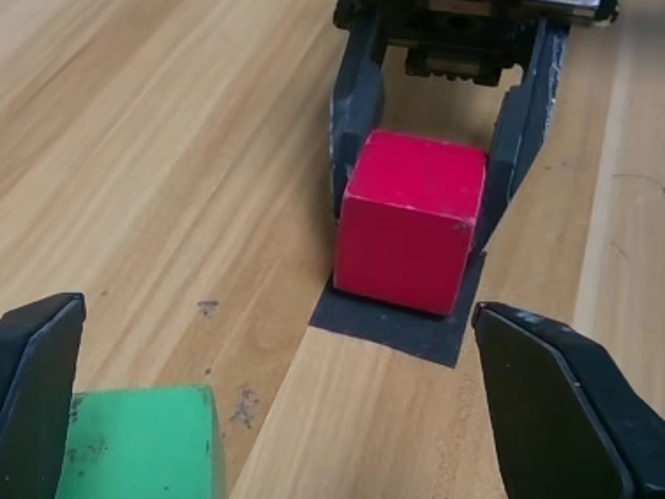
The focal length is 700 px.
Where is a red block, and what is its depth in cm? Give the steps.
Position in the image: (413, 194)
Endpoints: (391, 302), (424, 140)
Size in pixels = sqrt((424 - 391)^2 + (302 - 140)^2) = 165 px
Actual size ≈ 5.3 cm
Depth = focal length * actual size / size in pixels = 700 * 5.3 / 165 = 22.5 cm
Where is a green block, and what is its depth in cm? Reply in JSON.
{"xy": [141, 468], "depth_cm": 16.0}
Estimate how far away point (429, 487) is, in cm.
19.2
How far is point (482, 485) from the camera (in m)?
0.19
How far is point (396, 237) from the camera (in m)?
0.21
